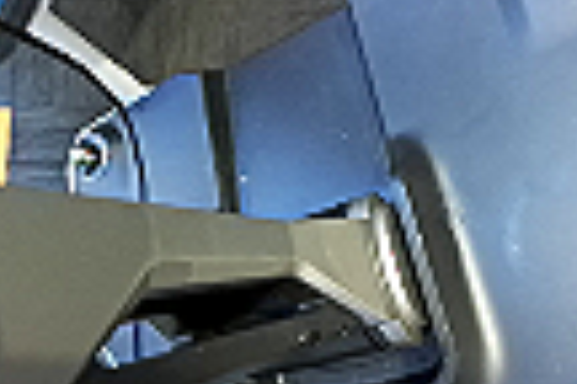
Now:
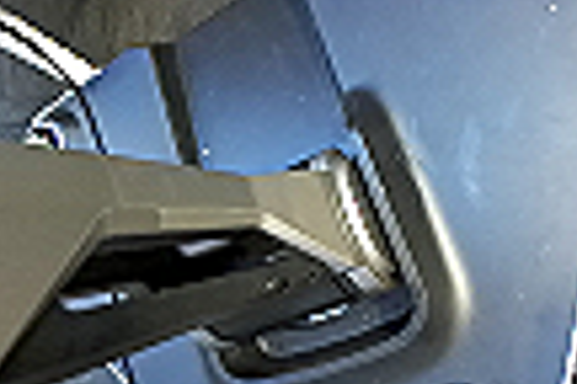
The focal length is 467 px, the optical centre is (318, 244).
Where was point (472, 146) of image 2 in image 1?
[518, 206]
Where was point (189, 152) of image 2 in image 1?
[227, 175]
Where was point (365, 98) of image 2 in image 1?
[409, 146]
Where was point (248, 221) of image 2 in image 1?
[285, 270]
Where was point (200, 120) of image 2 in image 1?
[242, 147]
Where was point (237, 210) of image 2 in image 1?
[275, 259]
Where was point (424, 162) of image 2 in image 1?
[467, 218]
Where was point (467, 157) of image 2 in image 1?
[511, 216]
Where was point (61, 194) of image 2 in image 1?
[113, 246]
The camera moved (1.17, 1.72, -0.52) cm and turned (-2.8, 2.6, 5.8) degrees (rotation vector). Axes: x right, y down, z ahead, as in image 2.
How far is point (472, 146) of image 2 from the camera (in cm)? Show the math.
Match in image 1: (518, 206)
Lens distortion: small
Corrected for the turn = (518, 206) rotated by (2.8, -2.6, -5.8) degrees = (489, 165)
Parallax in y = 165 - 146 = 19 px
Pixels from centre = 165 - 244 = -79 px
Depth = (focal length * move down - pixels from centre * move ahead) / parallax = (467 * 1.72 - (-79) * (-0.52)) / 19 = (803.24 - 41.08) / 19 = 762.16 / 19 = 40.1 cm
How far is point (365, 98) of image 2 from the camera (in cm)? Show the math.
Match in image 1: (409, 146)
Lens distortion: small
Corrected for the turn = (409, 146) rotated by (2.8, -2.6, -5.8) degrees = (377, 115)
Parallax in y = 115 - 98 = 17 px
Pixels from centre = 115 - 244 = -129 px
Depth = (focal length * move down - pixels from centre * move ahead) / parallax = (467 * 1.72 - (-129) * (-0.52)) / 17 = (803.24 - 67.08) / 17 = 736.16 / 17 = 43.3 cm
